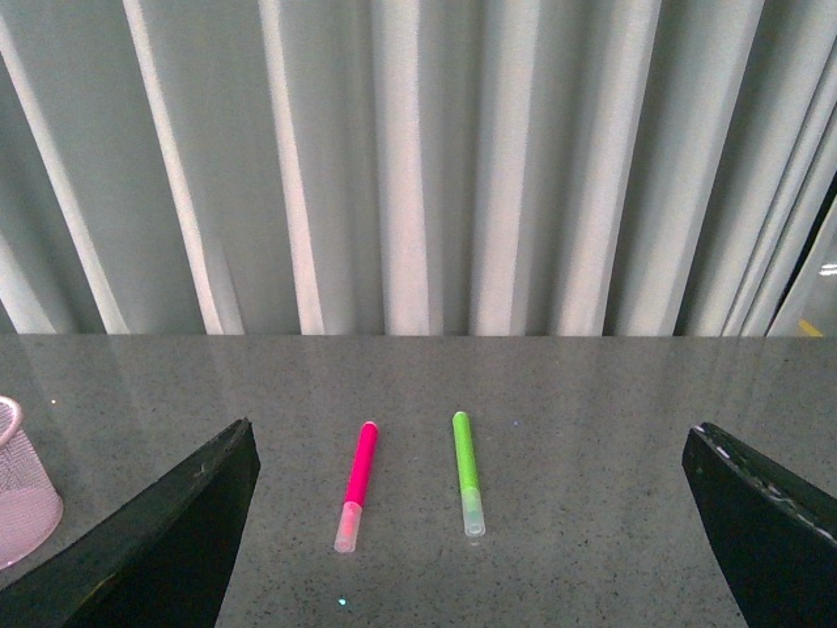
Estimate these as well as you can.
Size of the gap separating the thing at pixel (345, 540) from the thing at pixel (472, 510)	7.2 cm
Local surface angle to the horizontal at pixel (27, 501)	85 deg
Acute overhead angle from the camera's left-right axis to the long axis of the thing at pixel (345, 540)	86 deg
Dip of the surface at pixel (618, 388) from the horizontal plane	0 deg
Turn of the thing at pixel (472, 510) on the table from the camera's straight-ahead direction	1 deg
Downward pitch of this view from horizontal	28 deg
